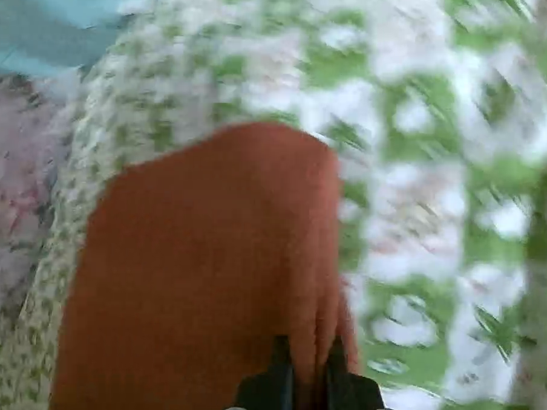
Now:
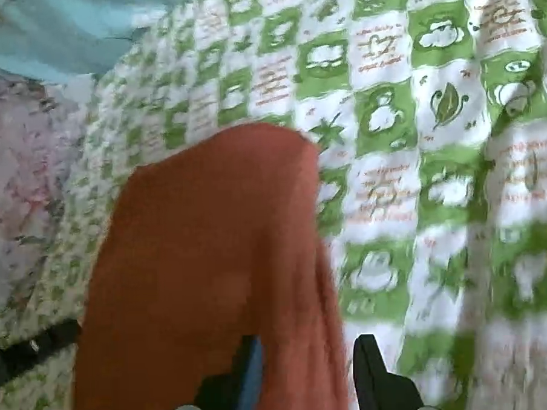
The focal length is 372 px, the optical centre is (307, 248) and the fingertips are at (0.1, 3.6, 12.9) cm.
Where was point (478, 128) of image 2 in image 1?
[539, 136]
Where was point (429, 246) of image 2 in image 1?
[477, 290]
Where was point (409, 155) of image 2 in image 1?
[451, 168]
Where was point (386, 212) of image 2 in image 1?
[420, 242]
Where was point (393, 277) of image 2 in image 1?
[429, 328]
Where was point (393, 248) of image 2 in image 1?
[430, 290]
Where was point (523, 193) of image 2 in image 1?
out of view
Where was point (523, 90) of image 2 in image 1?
out of view
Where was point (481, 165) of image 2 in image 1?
[544, 186]
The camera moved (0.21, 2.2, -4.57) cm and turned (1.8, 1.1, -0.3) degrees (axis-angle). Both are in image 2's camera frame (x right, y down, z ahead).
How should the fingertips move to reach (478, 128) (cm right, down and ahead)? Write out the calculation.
In image 1: (539, 136)
Lens distortion: too large to triangulate
Depth by eye: about 17.1 cm
Right of the camera: about 8.9 cm
Down from the camera: about -6.2 cm
From the fingertips = (right, down, depth) - fingertips = (8.9, -6.2, 17.1) - (0.1, 3.6, 12.9) = (8.8, -9.8, 4.2) cm
Would the fingertips close on that exact spot? no
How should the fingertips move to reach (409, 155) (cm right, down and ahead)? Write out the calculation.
In image 1: (451, 168)
Lens distortion: too large to triangulate
Depth by eye: about 19.3 cm
Right of the camera: about 5.6 cm
Down from the camera: about -5.1 cm
From the fingertips = (right, down, depth) - fingertips = (5.6, -5.1, 19.3) - (0.1, 3.6, 12.9) = (5.5, -8.7, 6.4) cm
Would the fingertips close on that exact spot? no
